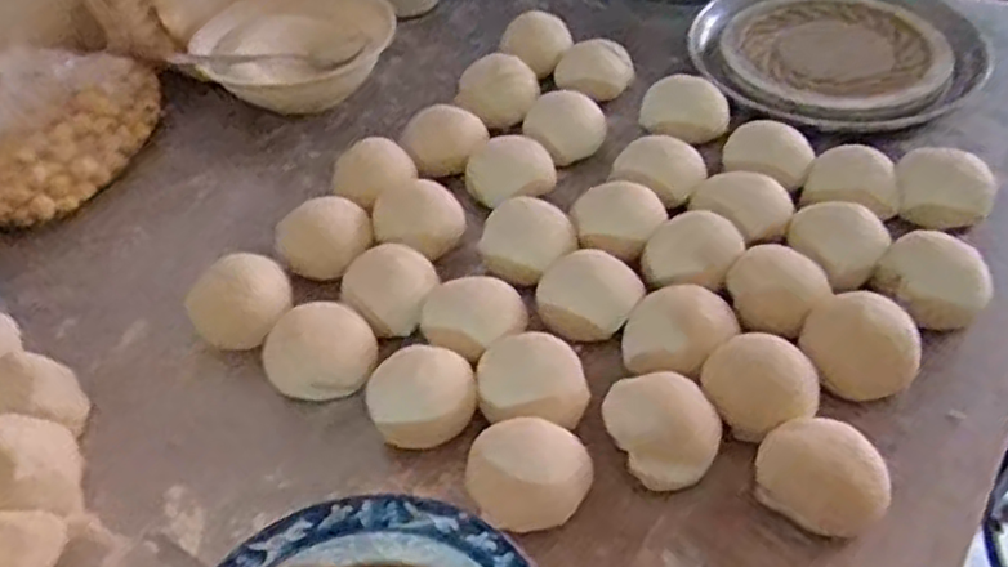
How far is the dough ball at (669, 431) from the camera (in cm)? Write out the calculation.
Edge pixels: (604, 425), (722, 425)
Real size ≈ 6.4 cm
Size in the image = 722 - 604 = 118 px
Focal length ≈ 870 px
Distance from the camera = focal length × real size / size in the image = 870 × 6.4 / 118 = 47.2 cm
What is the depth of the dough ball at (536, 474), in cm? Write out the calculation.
Edge pixels: (464, 474), (593, 474)
Real size ≈ 6.8 cm
Size in the image = 593 - 464 = 129 px
Distance from the camera = focal length × real size / size in the image = 870 × 6.8 / 129 = 45.9 cm
